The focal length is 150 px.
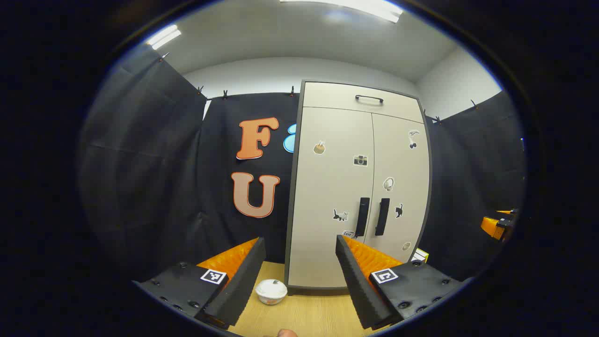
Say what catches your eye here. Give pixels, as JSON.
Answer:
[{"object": "wooden table", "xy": [309, 313]}]

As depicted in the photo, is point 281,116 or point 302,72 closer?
point 281,116

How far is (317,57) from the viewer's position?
1.555 meters

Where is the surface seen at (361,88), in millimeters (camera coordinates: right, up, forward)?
(275, 403, 514)

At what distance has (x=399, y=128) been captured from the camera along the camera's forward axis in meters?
0.473

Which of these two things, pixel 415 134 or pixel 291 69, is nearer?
pixel 415 134

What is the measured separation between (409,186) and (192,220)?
1.308 meters

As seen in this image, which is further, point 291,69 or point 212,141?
point 291,69

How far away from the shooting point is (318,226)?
1.560 ft

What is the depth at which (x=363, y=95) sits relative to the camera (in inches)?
19.91

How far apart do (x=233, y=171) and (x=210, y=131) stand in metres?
0.445

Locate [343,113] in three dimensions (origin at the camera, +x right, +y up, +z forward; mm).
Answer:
(169, 241, 504)

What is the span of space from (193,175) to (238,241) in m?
0.682

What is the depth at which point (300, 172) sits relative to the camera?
499 mm

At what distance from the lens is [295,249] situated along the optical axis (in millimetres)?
479

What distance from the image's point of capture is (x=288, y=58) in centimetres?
154.1

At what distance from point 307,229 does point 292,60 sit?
7.288 ft

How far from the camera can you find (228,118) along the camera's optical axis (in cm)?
107.0
